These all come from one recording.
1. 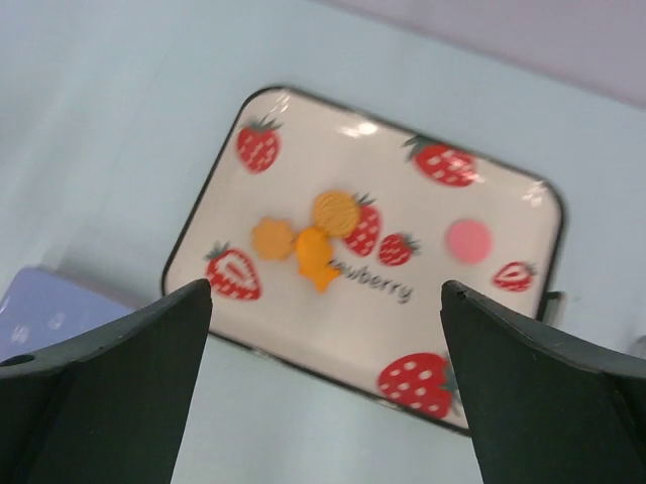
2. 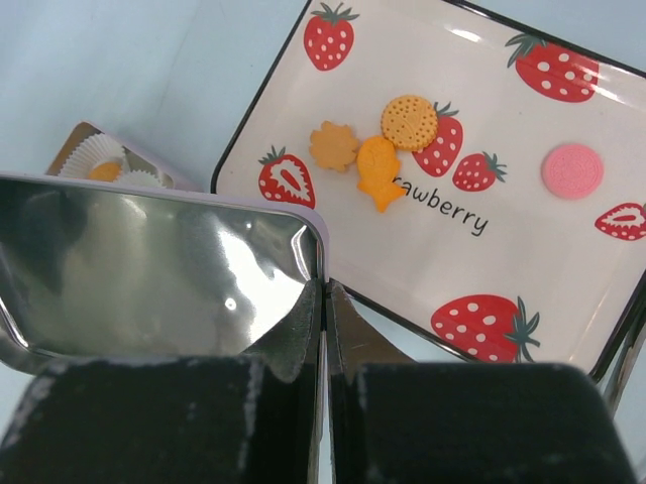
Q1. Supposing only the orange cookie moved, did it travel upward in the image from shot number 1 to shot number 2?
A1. Yes.

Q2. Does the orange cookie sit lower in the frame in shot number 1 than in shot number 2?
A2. Yes.

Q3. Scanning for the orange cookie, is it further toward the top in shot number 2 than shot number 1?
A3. Yes.

